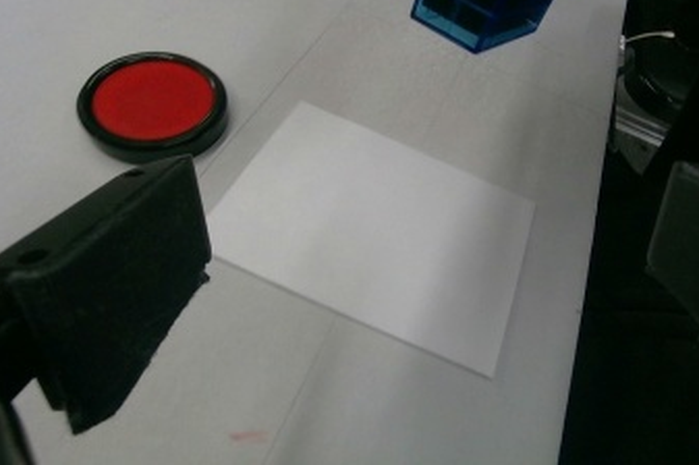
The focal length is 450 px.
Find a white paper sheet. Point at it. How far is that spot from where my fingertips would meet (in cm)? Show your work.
Where the fingertips would meet: at (418, 196), depth ~ 10.8 cm
White paper sheet: at (357, 221), depth ~ 22.5 cm
Ahead = object depth - fingertip depth = 22.5 - 10.8 = 11.7 cm
Right of the fingertips ~ -2.5 cm
Down from the fingertips ~ 0.7 cm
Total distance = sqrt(ahead**2 + right**2 + down**2) = sqrt(11.7**2 + (-2.5)**2 + 0.7**2) = 12.0 cm
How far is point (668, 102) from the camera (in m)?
0.732
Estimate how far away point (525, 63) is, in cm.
32.1
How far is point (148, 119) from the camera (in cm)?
21.9
